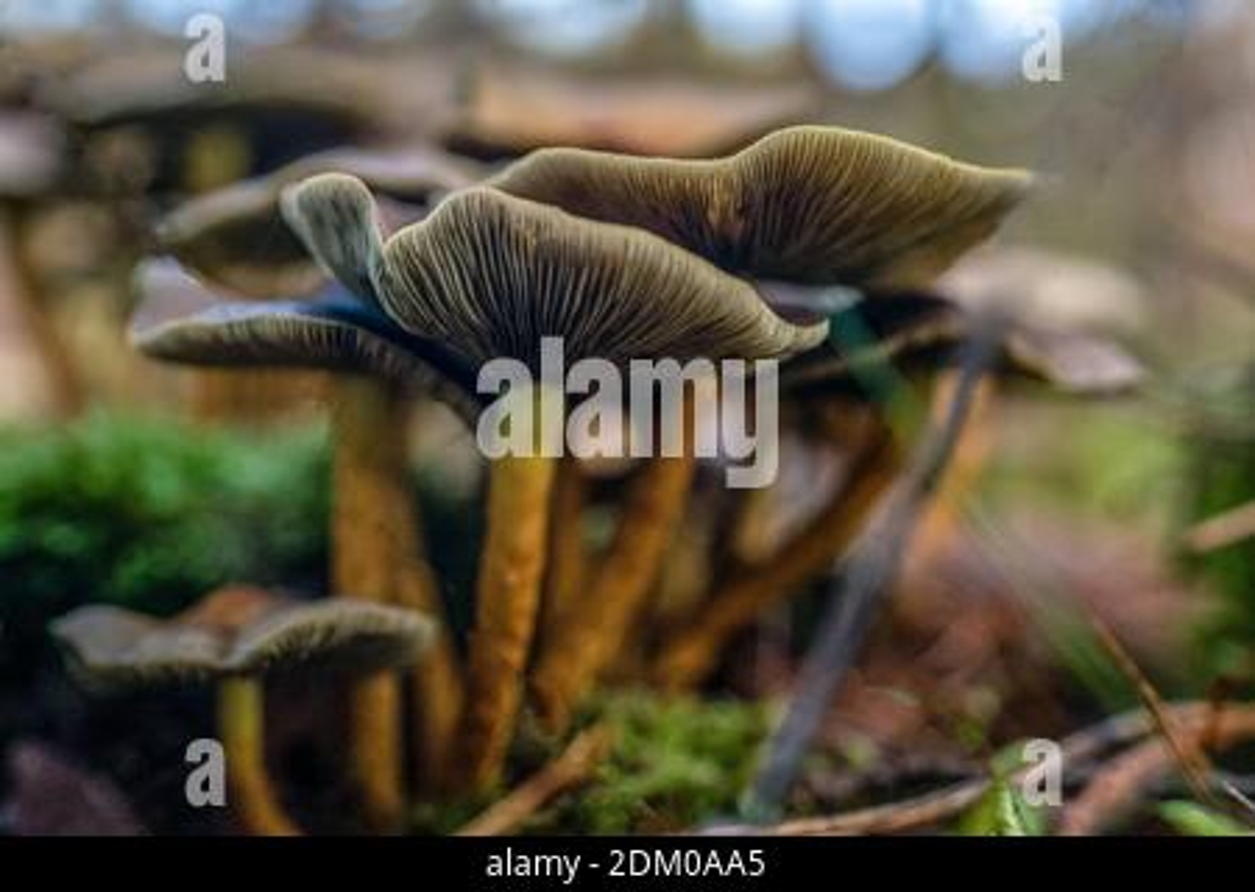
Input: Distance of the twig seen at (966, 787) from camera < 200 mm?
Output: No.
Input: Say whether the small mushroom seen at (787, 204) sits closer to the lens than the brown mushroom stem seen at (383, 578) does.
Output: Yes.
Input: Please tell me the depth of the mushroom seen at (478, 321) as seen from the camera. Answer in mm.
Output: Approximately 233 mm.
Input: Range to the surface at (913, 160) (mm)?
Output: Approximately 226 mm.
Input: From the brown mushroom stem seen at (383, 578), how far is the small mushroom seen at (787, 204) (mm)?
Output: Approximately 75 mm.
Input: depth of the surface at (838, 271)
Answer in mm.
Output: Approximately 248 mm.
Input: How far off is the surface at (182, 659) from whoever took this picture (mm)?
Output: Approximately 242 mm.
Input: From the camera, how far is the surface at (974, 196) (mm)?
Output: Approximately 236 mm.
